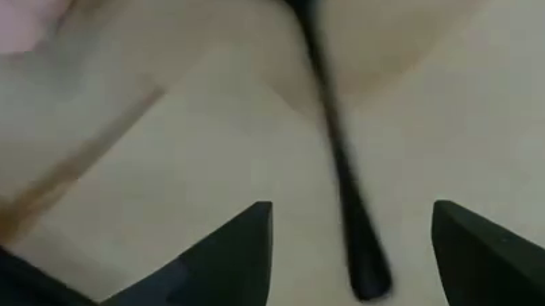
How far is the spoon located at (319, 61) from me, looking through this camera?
It's roughly 13.2 centimeters from the lens.
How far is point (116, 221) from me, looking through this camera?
It's roughly 15.7 centimeters from the lens.
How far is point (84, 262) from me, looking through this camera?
It's roughly 16.4 centimeters from the lens.
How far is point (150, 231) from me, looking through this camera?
It's roughly 15.9 centimeters from the lens.
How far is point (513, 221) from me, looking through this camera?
It's roughly 16.5 centimeters from the lens.
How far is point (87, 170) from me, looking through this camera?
It's roughly 14.7 centimeters from the lens.
